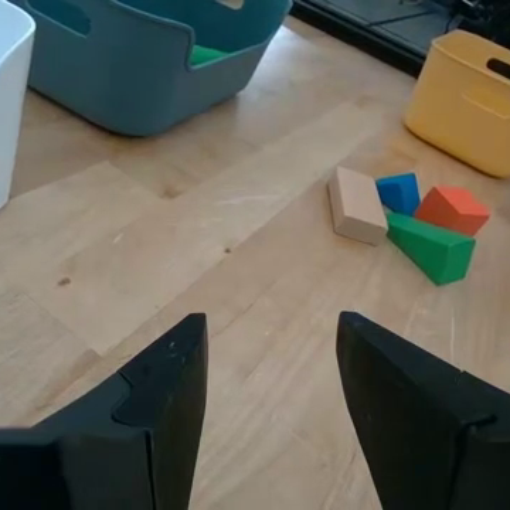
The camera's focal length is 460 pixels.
The horizontal direction the red-orange block at <451, 210> must move in the image to reach the tan block at <359, 218> is left.
For the blue block at <400, 197> to line up with the gripper, a person would need to move it in this view to the left.
